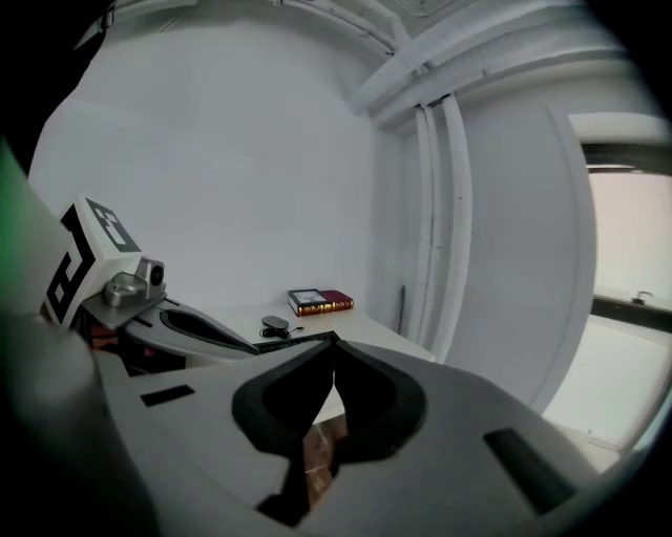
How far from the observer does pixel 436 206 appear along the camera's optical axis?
0.682 meters

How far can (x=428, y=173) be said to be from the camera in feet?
2.266

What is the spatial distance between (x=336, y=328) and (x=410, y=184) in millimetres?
1054

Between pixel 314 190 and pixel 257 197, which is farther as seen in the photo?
pixel 314 190

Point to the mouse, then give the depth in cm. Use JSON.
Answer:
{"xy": [275, 321], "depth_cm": 54.3}

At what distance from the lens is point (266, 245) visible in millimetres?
696

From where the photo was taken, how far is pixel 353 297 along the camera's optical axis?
0.964 metres

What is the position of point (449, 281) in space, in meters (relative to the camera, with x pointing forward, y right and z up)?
(0.642, 0.519, -0.069)

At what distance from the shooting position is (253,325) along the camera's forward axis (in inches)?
20.47

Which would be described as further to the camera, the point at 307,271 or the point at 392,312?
the point at 392,312

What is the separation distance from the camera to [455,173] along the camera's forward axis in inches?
22.74

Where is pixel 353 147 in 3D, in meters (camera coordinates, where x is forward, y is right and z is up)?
(0.814, 0.096, 0.713)

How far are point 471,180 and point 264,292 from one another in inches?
46.14

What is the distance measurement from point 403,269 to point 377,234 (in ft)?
1.169

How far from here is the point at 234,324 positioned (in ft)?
1.653

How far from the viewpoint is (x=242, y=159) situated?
577 millimetres

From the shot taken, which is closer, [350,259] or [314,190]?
[314,190]

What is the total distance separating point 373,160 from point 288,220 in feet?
2.196
